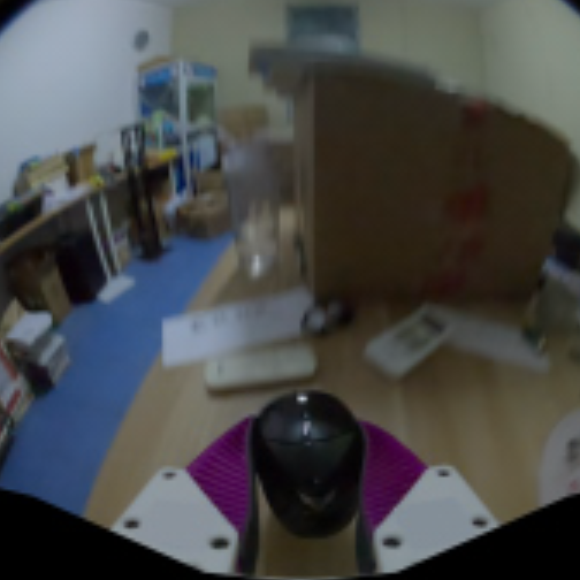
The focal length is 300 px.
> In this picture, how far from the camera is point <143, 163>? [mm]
2112 millimetres
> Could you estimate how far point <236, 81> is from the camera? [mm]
3016 millimetres
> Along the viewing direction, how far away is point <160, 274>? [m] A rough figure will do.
2.08 metres
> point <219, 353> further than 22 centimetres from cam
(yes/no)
yes
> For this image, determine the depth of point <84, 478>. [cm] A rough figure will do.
77 centimetres
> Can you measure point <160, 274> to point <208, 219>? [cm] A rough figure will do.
62 centimetres
